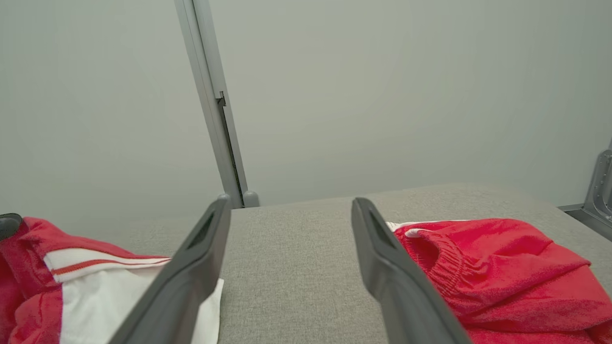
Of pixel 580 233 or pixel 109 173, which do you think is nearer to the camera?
pixel 580 233

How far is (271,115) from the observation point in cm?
71.0

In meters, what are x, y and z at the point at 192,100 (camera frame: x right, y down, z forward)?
(-0.268, -0.167, 0.689)

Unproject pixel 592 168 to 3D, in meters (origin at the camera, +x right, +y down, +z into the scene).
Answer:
(0.740, -0.008, 0.799)

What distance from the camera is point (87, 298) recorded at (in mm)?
169

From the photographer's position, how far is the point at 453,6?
65.3 cm

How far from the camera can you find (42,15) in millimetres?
603

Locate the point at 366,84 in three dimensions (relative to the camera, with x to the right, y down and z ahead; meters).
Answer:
(0.136, -0.199, 0.698)

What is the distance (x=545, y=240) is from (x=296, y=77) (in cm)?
55.0

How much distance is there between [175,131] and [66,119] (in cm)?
26.5

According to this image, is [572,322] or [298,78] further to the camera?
[298,78]

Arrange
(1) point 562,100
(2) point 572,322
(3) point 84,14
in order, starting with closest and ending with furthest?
(2) point 572,322
(3) point 84,14
(1) point 562,100

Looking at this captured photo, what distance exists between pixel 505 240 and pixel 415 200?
0.15 m

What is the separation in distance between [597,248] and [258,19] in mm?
652

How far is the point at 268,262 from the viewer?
0.32 metres

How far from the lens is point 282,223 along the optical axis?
1.298 ft

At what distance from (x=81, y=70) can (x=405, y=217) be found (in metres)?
0.75

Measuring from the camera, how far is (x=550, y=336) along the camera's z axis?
0.652 feet

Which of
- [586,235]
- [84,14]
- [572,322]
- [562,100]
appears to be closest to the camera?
[572,322]

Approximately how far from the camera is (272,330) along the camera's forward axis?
0.775 ft

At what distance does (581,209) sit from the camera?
2.759ft

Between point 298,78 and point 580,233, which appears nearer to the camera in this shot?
point 580,233

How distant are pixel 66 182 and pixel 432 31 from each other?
3.152ft
